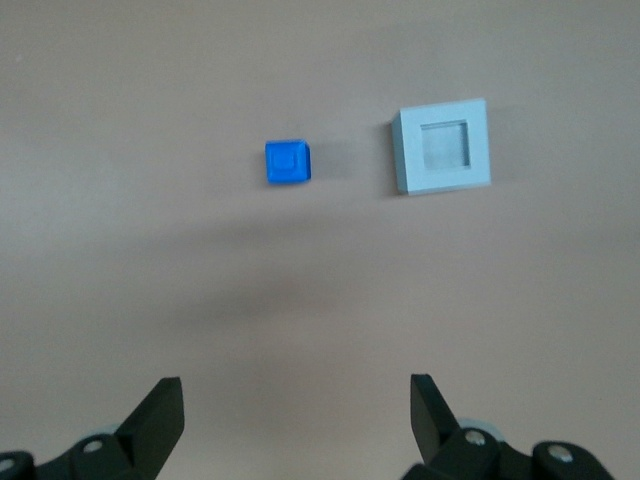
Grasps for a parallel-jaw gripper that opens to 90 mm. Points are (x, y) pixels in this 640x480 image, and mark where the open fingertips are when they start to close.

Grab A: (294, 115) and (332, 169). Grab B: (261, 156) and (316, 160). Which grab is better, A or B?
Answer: B

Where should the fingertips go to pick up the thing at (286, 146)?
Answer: [[261, 163], [317, 161]]

